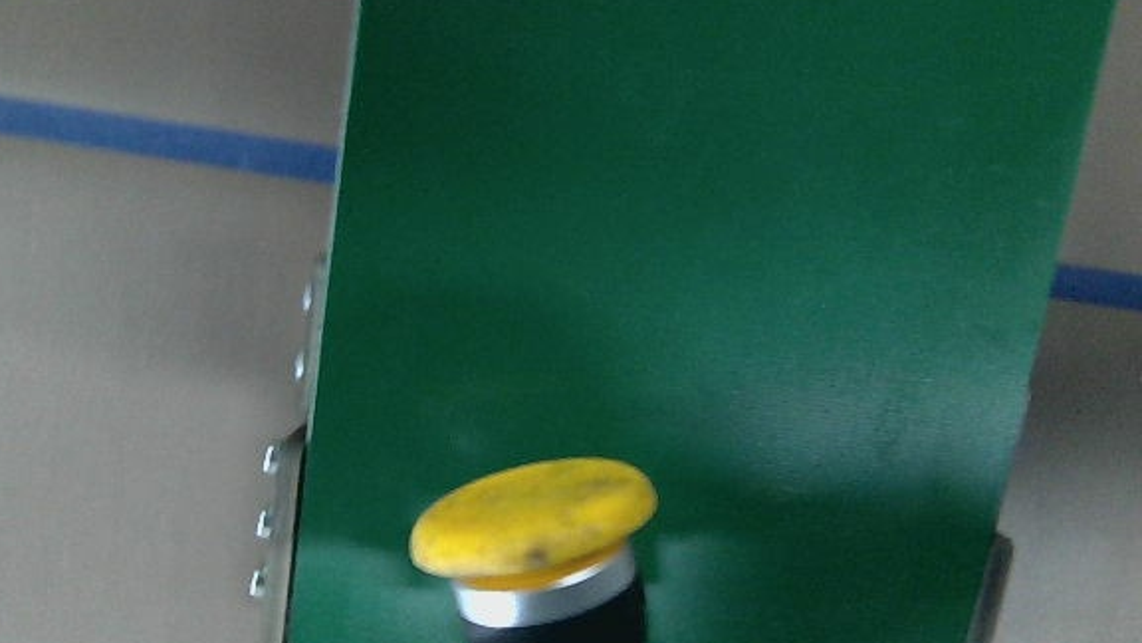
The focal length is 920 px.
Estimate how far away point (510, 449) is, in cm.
19.1
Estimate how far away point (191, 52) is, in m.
0.249
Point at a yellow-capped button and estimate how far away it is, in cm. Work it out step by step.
Pixel: (532, 524)
Opposite edges: (411, 557), (655, 496)
Apparent size = √((655 - 411)² + (557 - 496)²) = 252 px
Actual size ≈ 4.2 cm
Depth = focal length · actual size / apparent size = 920 · 4.2 / 252 = 15.3 cm
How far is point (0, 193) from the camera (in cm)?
25.4
